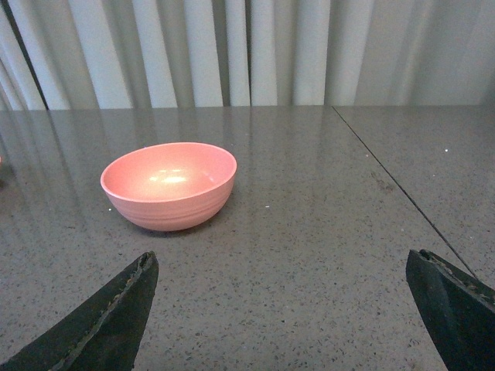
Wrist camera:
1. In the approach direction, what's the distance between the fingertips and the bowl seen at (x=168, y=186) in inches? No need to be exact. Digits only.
10
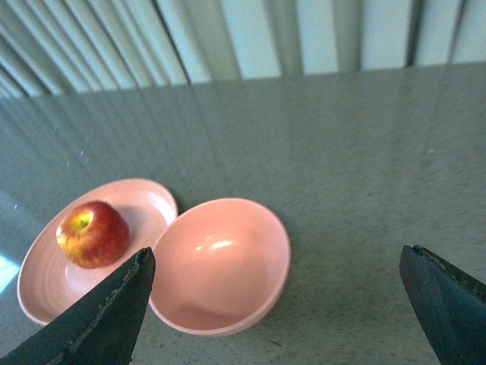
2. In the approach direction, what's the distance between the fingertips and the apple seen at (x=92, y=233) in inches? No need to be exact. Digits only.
7
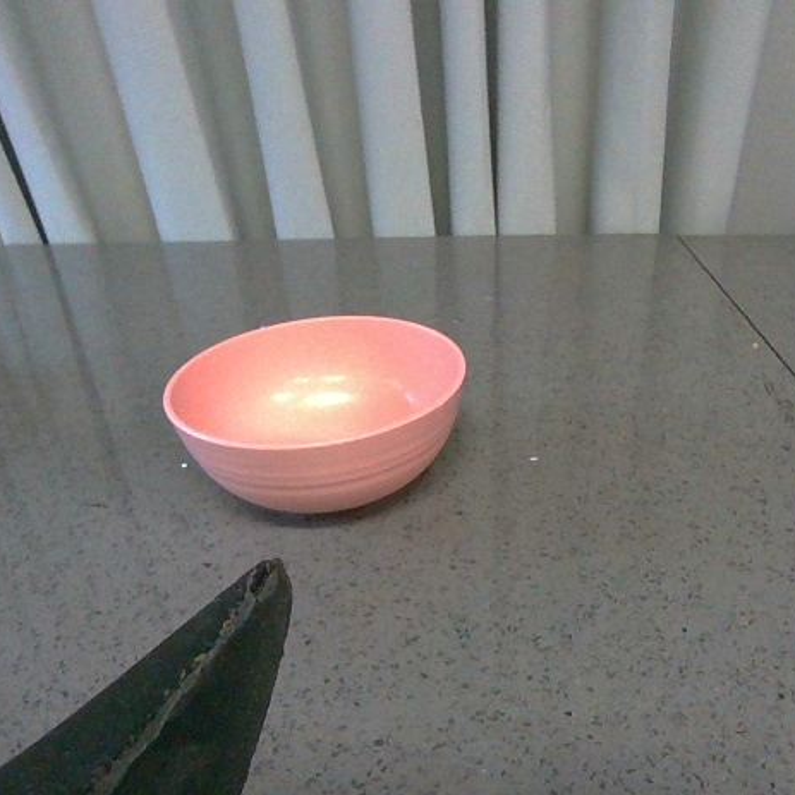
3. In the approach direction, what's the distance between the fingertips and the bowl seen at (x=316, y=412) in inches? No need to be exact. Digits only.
10
